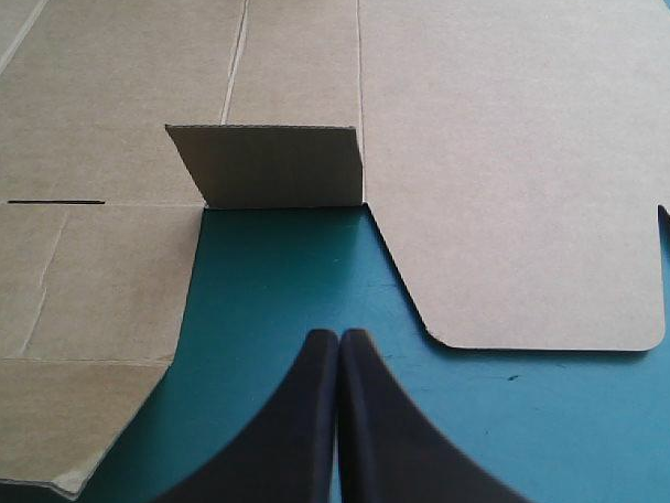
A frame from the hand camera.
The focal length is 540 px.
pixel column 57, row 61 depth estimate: 40.1 cm
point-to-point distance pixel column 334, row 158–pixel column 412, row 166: 8.7 cm
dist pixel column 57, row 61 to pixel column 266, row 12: 16.6 cm
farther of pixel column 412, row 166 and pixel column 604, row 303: pixel column 412, row 166
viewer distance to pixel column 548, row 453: 25.1 cm
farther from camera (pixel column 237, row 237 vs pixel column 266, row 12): pixel column 266, row 12
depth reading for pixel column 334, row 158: 28.2 cm
